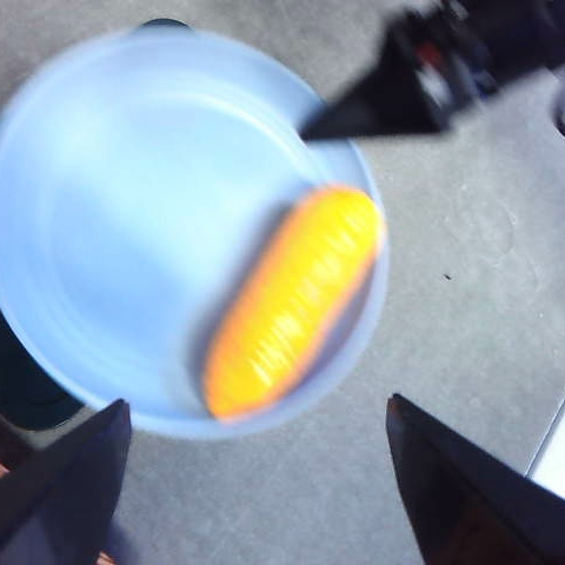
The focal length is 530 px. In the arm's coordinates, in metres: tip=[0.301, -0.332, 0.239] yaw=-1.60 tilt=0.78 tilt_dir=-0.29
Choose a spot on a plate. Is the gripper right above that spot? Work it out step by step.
Plate: at (146, 164)
Where the gripper would land: (173, 468)
Gap right in the picture ≈ -0.032 m
Gap up in the picture ≈ 0.144 m
Picture right, in the arm's axes = (cos(yaw), sin(yaw)) = (cos(-1.60), sin(-1.60)) = (-0.029, -1.000)
Picture up, in the arm's axes = (-sin(yaw), cos(yaw)) = (1.000, -0.029)
Move = gap right * picture right + gap up * picture up = -0.032 * (-0.029, -1.000) + 0.144 * (1.000, -0.029) = (0.145, 0.028) m
New position = tip + move = (0.301, -0.332) + (0.145, 0.028) = (0.446, -0.304) m
Distance to move = sqrt(0.145^2 + 0.028^2) = 0.148 m
Lined up (within 0.02 m)? 0.148 >= 0.02, so no
